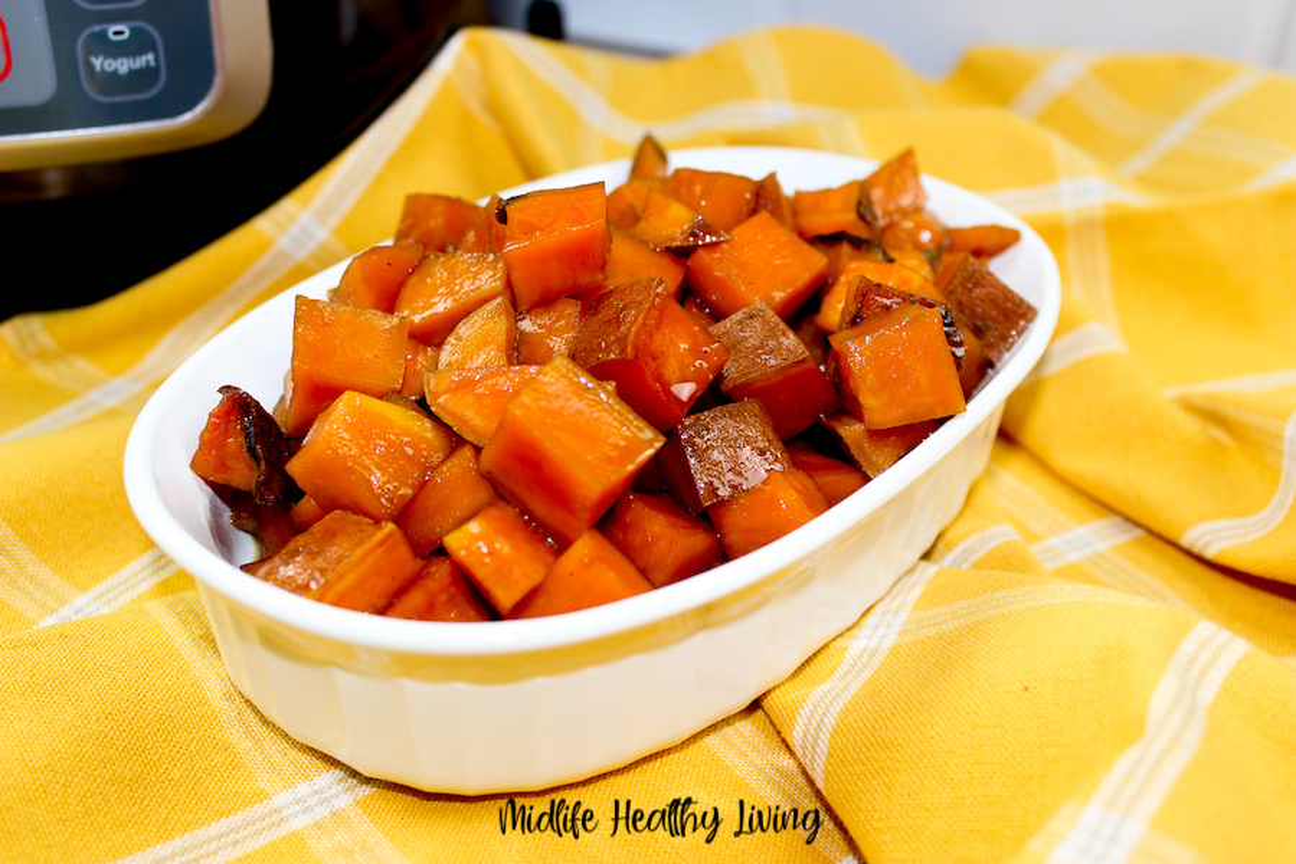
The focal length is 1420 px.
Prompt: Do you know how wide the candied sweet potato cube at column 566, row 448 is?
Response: 1.1 inches

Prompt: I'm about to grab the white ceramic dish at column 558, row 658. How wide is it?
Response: 6.1 inches

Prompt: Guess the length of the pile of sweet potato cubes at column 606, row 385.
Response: 7.3 inches

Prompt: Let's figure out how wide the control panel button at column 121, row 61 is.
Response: 0.9 inches

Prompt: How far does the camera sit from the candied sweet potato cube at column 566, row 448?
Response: 11.2 inches

